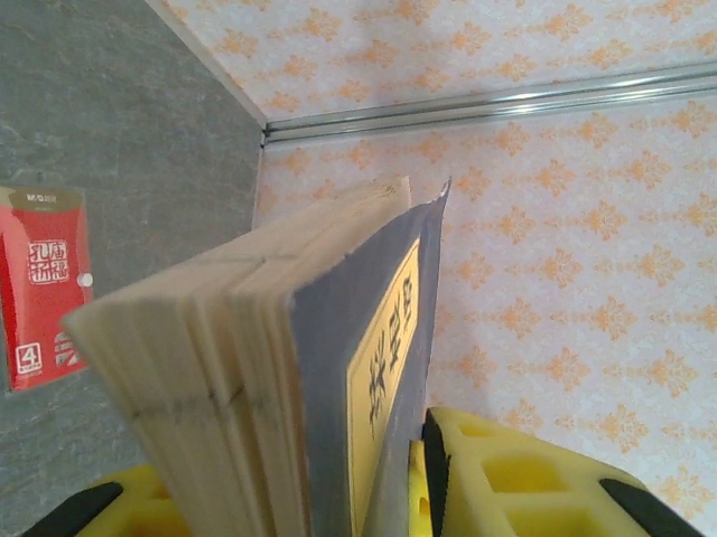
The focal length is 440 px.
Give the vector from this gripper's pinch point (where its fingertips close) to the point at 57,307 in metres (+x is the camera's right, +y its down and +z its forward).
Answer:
(-0.258, -0.002, 0.286)

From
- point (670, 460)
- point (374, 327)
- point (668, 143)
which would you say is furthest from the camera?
point (668, 143)

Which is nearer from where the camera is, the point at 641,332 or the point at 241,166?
the point at 641,332

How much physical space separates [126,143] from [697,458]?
2.496 ft

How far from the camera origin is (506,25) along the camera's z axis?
564mm

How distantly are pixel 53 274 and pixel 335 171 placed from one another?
0.497 m

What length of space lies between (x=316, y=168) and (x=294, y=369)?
2.535 feet

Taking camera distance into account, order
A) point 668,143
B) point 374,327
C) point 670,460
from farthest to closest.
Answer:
point 668,143
point 670,460
point 374,327

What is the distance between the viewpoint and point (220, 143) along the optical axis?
0.629 meters

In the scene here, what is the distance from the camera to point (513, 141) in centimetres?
69.4

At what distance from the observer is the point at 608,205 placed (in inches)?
24.88

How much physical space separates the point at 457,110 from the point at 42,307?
62.7 centimetres

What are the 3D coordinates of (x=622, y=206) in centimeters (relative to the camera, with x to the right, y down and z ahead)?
(38.6, -9.1, 62.6)

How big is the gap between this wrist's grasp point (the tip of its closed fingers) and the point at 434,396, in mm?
583

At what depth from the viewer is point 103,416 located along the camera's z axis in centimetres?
43.0

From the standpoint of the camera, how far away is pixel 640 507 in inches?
2.21

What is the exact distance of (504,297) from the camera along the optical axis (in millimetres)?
647

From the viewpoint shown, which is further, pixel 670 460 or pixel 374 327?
pixel 670 460

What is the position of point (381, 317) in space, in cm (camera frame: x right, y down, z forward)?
(0.5, 0.9, 8.4)

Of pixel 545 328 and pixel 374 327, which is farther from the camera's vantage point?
pixel 545 328

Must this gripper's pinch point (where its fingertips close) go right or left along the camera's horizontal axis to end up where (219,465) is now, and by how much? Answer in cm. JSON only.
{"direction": "left", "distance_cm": 1.7}

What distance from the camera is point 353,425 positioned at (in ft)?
0.227

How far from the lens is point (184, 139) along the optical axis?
0.553 metres

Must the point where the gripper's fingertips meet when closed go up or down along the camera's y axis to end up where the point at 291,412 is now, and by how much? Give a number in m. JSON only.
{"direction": "up", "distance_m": 0.018}

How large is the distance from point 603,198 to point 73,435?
27.97 inches

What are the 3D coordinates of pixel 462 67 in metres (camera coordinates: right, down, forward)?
(0.161, -0.298, 0.646)

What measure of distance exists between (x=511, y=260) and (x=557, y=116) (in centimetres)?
24.0
